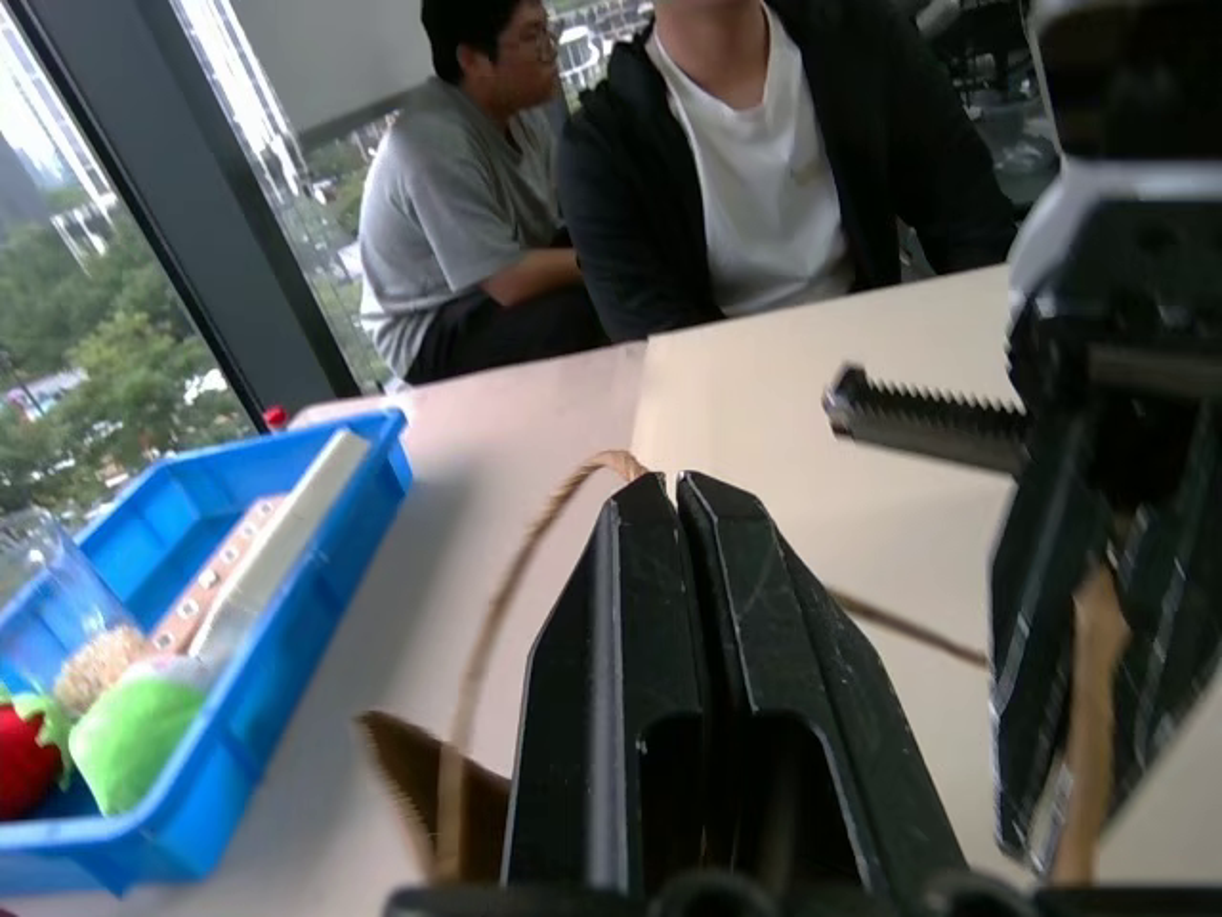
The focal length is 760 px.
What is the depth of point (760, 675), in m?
0.062
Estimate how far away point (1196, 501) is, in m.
0.106
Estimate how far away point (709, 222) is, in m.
0.877
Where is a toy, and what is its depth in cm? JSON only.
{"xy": [35, 763], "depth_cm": 38.5}
